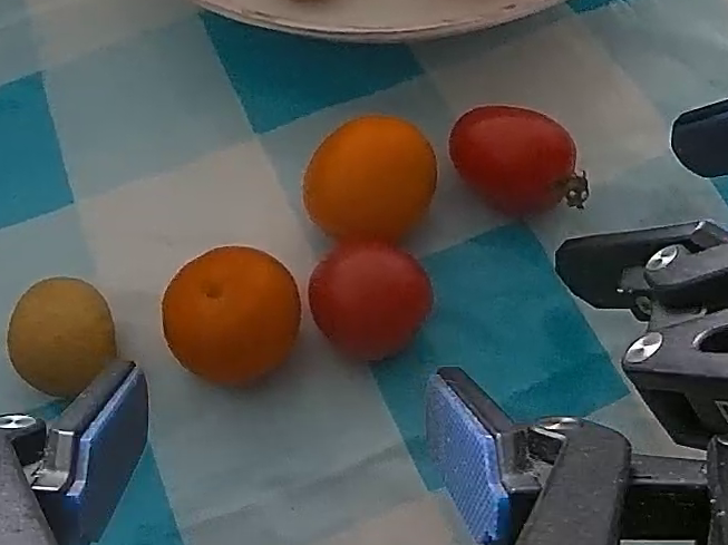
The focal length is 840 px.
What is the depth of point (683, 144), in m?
0.192
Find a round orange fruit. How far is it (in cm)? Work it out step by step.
Position in the image: (230, 314)
Edge pixels: (231, 245), (231, 387)
Span in pixels = 387 - 245 = 142 px
True span: about 3.3 cm
Distance from the camera = focal length * true span / span in pixels = 840 * 3.3 / 142 = 19.5 cm
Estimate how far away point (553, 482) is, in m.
0.088
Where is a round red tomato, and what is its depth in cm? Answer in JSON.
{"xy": [367, 298], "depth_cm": 18.8}
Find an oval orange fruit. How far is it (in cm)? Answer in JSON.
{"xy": [367, 177], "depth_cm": 20.0}
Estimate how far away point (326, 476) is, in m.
0.185
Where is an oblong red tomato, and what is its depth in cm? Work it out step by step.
Position in the image: (514, 157)
Edge pixels: (469, 110), (560, 201)
Span in pixels = sqrt((560 - 469)^2 + (201 - 110)^2) = 129 px
True span: about 3.3 cm
Distance from the camera = focal length * true span / span in pixels = 840 * 3.3 / 129 = 21.5 cm
